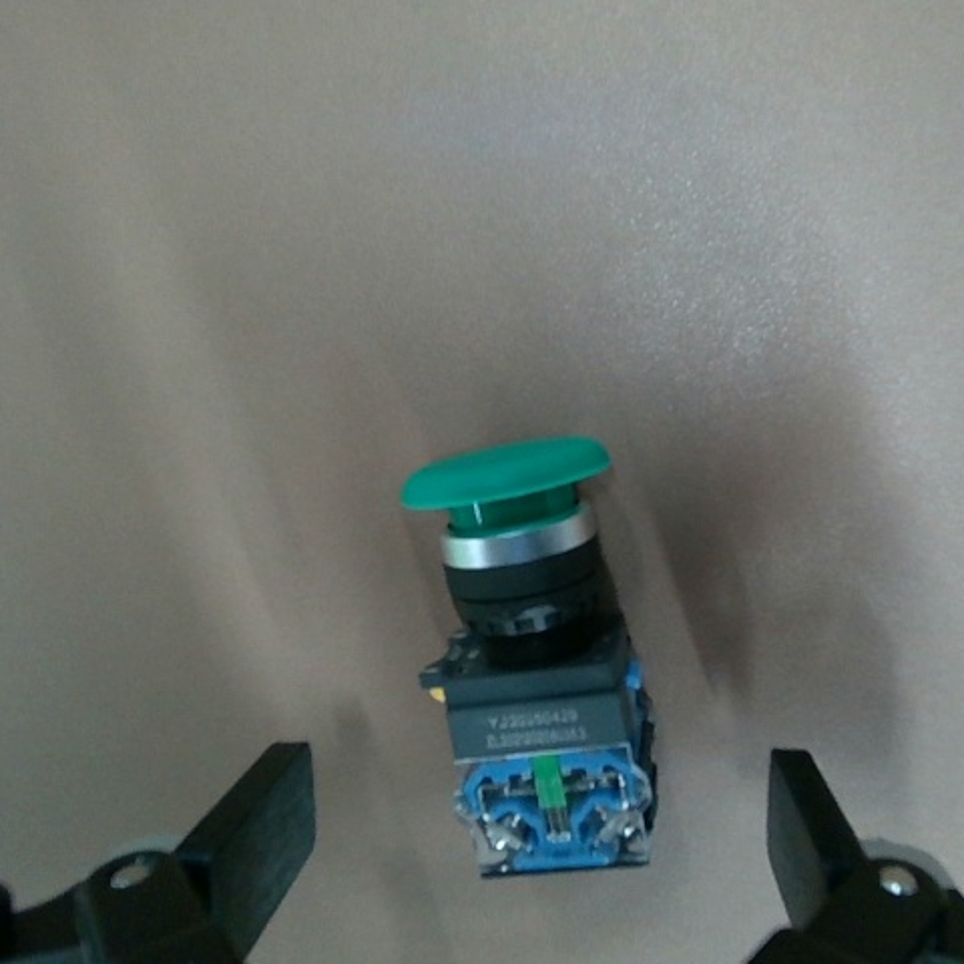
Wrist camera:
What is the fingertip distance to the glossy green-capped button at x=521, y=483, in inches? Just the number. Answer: 2.8
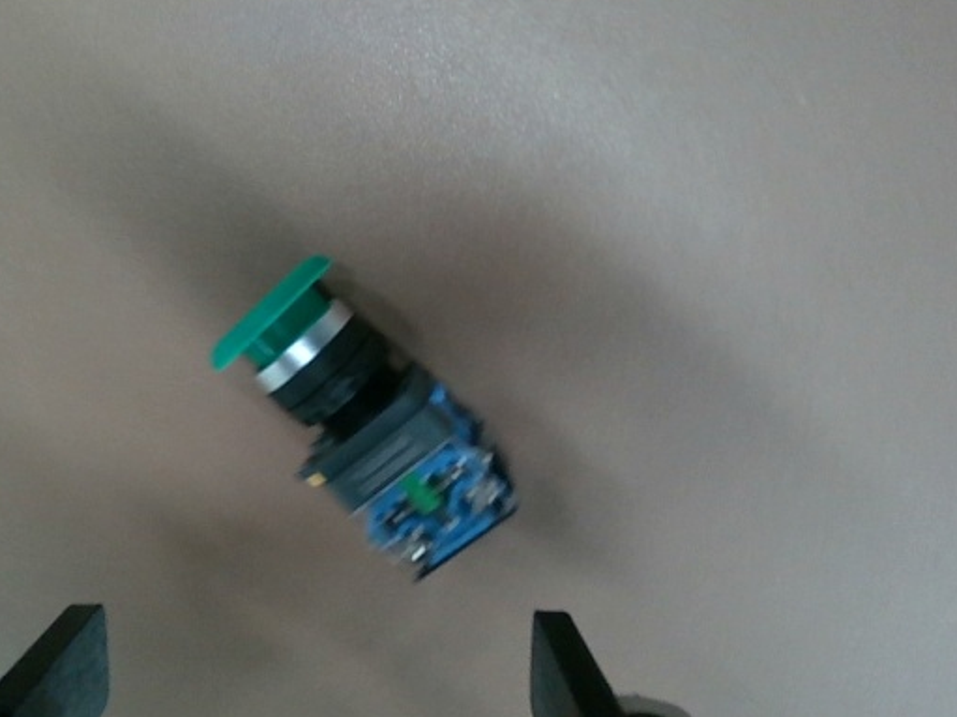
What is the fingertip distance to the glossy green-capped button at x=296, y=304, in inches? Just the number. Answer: 2.9
